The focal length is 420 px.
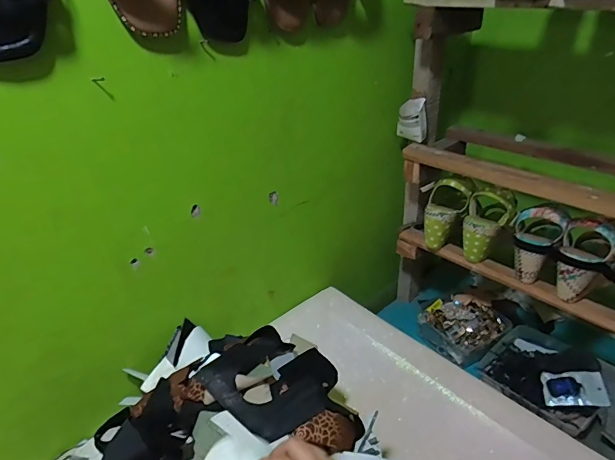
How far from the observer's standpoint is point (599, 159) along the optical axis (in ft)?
2.367

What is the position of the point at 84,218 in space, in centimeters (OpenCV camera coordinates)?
(-27.8, -1.5, 52.5)

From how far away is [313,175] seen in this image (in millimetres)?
795

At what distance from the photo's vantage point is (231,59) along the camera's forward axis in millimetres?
590

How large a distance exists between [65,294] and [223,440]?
0.273 meters

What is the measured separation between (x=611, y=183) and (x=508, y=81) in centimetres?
38.8

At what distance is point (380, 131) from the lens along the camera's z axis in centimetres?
87.0

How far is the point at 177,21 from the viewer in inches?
20.06

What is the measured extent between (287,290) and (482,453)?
17.14 inches

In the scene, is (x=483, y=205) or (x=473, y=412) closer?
(x=473, y=412)

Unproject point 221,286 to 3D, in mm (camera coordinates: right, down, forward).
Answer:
(-150, 99, 734)

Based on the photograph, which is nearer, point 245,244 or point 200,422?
point 200,422

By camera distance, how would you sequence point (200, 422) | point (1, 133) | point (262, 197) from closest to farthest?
point (1, 133) < point (200, 422) < point (262, 197)

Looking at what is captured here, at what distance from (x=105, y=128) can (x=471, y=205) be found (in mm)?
652

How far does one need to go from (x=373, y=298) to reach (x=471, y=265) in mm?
297

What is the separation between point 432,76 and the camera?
0.824 m

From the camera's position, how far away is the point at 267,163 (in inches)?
27.73

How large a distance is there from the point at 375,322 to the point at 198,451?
16.85 inches

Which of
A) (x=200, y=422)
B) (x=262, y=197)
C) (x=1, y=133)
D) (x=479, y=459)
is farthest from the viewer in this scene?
(x=262, y=197)

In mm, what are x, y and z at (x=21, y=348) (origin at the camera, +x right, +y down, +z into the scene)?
(-358, 148, 528)

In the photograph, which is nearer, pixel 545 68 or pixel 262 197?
pixel 262 197

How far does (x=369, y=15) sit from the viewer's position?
2.391 feet

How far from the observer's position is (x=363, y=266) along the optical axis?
1011mm
